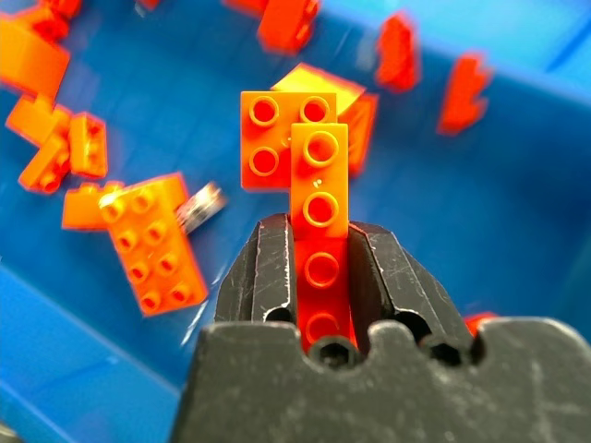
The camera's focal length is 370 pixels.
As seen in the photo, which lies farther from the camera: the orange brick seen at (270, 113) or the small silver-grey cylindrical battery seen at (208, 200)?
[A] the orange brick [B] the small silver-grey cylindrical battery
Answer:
B
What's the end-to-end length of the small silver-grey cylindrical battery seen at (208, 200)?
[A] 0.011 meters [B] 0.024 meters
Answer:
B
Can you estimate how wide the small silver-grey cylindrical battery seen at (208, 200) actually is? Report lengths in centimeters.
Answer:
1.3 centimeters
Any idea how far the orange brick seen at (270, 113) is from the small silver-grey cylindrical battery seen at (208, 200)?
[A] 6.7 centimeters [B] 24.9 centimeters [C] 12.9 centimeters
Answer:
A
